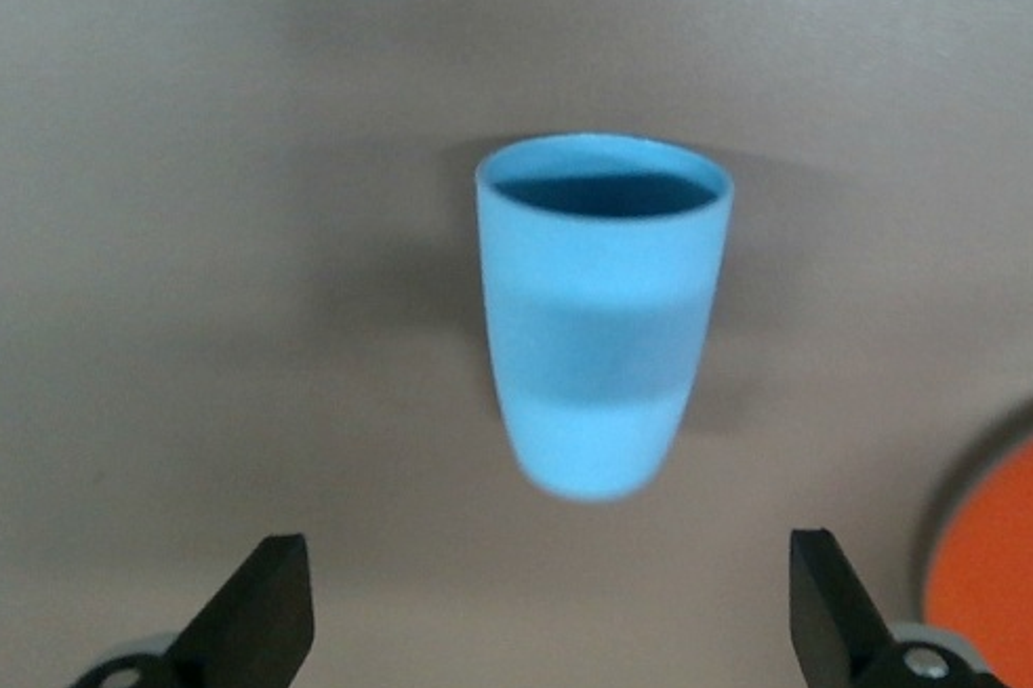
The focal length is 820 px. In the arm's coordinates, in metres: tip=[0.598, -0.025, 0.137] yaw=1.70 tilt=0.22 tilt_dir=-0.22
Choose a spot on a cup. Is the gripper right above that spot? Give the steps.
Cup: pixel (600, 312)
Spot straight below the gripper: (584, 372)
Offset right in the image ≈ 0.006 m
Offset up in the image ≈ 0.019 m
Image right, in the arm's axes = (cos(yaw), sin(yaw)) = (cos(1.70), sin(1.70)) = (-0.129, 0.992)
Image up, in the arm's axes = (-sin(yaw), cos(yaw)) = (-0.992, -0.129)
Move = offset right × image right + offset up × image up = 0.006 × (-0.129, 0.992) + 0.019 × (-0.992, -0.129) = (-0.020, 0.004) m
Goal = tip + move = (0.598, -0.025) + (-0.020, 0.004) = (0.578, -0.021) m
Distance to move = √((-0.020)² + 0.004²) = 0.02040 m
Lined up (within 0.02 m)? 0.02040 ≥ 0.02, so no
